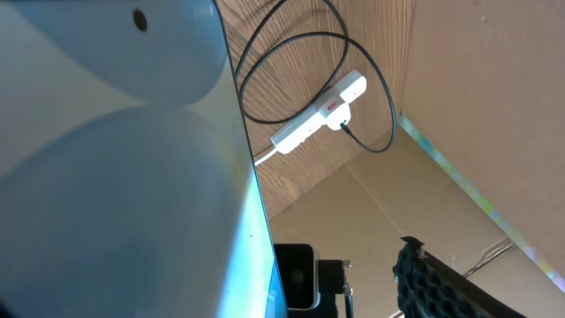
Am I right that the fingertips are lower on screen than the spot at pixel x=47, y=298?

No

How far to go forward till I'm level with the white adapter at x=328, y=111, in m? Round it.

0.41 metres

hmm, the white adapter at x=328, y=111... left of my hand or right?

Right

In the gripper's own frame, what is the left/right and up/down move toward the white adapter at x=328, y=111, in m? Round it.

Right 0.08 metres / down 0.07 metres

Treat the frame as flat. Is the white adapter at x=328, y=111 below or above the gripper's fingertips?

Above

